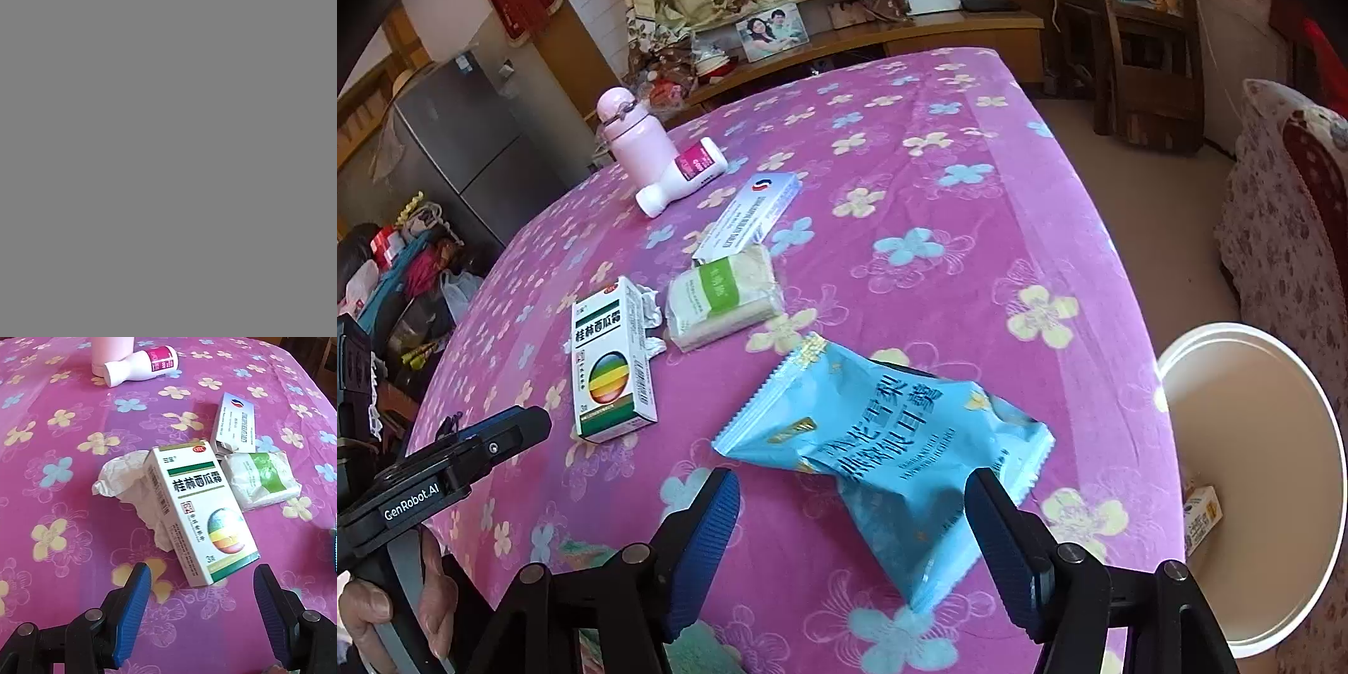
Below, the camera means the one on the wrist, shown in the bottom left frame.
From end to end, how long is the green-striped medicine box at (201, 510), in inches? about 3.9 inches
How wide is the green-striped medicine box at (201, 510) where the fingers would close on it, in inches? about 2.2 inches
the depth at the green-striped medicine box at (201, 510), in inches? about 6.5 inches
